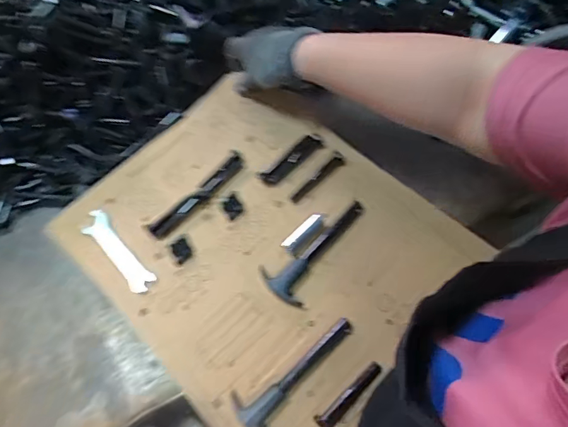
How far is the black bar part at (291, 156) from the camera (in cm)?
49.7
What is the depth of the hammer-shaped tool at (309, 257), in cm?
45.5
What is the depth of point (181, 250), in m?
0.466
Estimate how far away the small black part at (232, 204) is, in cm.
48.2
